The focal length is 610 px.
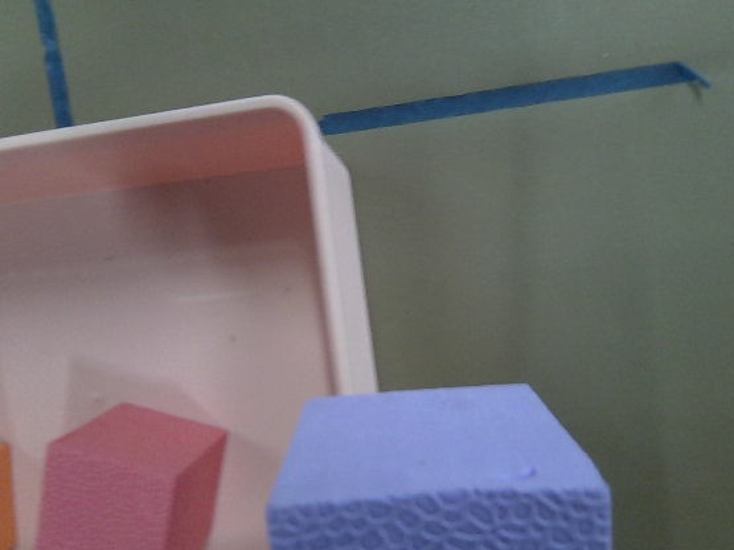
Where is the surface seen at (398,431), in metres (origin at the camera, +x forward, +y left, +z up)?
(0.119, -0.006, -0.031)

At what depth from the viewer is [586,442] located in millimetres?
301

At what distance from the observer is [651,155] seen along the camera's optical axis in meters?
0.28

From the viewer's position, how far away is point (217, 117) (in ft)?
0.69

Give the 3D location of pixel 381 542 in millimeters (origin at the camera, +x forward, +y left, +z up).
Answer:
(96, -2, -43)

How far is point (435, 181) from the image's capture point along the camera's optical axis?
0.30m

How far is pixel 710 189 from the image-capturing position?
28.2cm

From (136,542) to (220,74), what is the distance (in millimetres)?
226

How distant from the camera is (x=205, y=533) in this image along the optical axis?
32.3 centimetres

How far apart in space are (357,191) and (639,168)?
0.14 metres

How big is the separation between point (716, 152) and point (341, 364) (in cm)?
20.4

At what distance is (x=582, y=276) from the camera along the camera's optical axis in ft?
0.97

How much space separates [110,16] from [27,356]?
7.41 inches

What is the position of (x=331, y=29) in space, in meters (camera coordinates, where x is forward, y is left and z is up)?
(0.303, 0.017, 0.121)

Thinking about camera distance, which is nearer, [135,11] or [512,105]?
[512,105]

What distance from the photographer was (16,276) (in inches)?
13.34

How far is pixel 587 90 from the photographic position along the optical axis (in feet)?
0.94

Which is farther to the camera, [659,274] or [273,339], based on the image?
[273,339]

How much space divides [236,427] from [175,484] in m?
0.06

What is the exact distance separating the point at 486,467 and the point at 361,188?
0.714 feet
